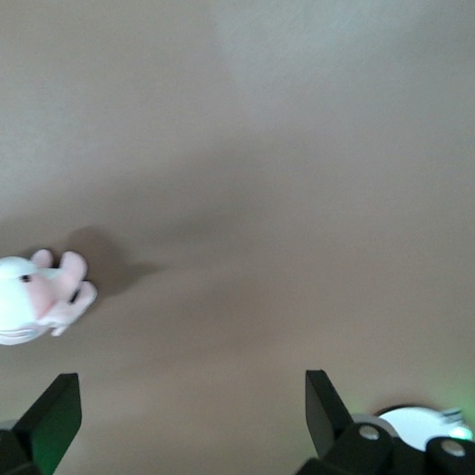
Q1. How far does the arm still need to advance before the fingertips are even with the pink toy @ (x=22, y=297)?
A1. 12.4 in

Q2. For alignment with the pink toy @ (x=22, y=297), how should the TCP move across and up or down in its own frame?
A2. 9.2 in left, 2.0 in down

